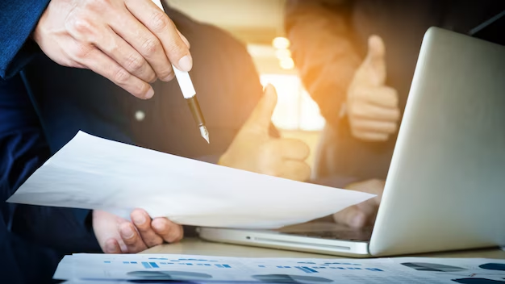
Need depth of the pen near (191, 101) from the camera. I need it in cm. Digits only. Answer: 46.7
